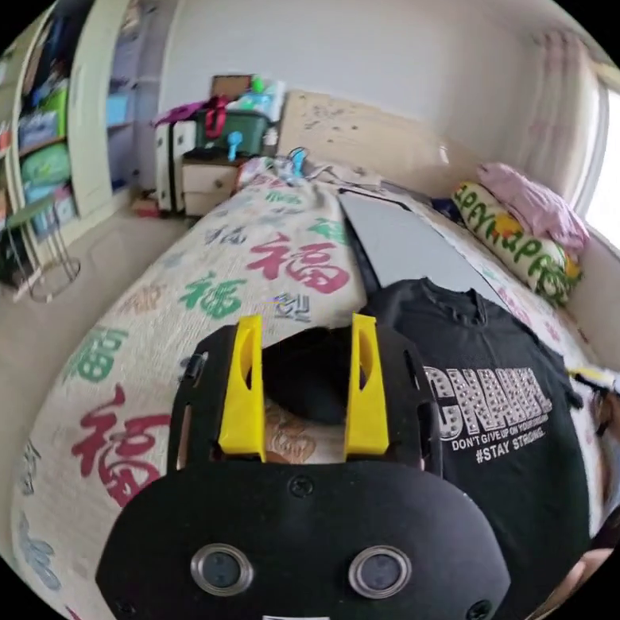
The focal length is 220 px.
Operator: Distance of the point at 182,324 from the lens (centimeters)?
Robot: roughly 29.8 cm
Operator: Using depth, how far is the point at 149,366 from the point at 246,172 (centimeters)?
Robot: roughly 127.5 cm
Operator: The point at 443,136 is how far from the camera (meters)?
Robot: roughly 1.365 m
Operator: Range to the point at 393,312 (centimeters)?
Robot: roughly 38.4 cm
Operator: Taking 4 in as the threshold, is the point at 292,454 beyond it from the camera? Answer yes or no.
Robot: yes
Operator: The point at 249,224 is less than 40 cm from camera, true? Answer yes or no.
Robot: no
